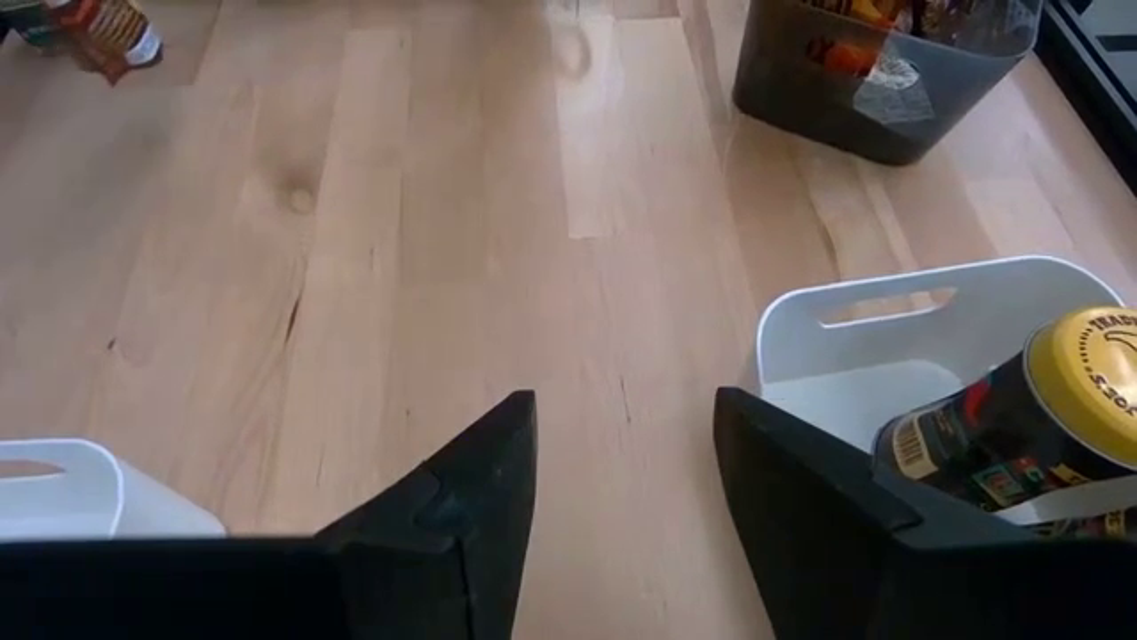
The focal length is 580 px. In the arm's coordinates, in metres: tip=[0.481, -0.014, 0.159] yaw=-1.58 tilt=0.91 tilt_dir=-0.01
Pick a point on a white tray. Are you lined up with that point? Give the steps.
White tray: pixel (846, 372)
Where the gripper would land if lowered vertically: (594, 558)
Gap right in the image ≈ 0.123 m
Gap up in the image ≈ 0.083 m
Image right, in the arm's axes = (cos(yaw), sin(yaw)) = (cos(-1.58), sin(-1.58)) = (-0.009, -1.000)
Image up, in the arm's axes = (-sin(yaw), cos(yaw)) = (1.000, -0.009)
Move = gap right × image right + gap up × image up = 0.123 × (-0.009, -1.000) + 0.083 × (1.000, -0.009) = (0.082, -0.124) m
New position = tip + move = (0.481, -0.014) + (0.082, -0.124) = (0.563, -0.138) m
Distance to move = √(0.082² + (-0.124)²) = 0.149 m
Lined up (within 0.02 m)? 0.149 ≥ 0.02, so no
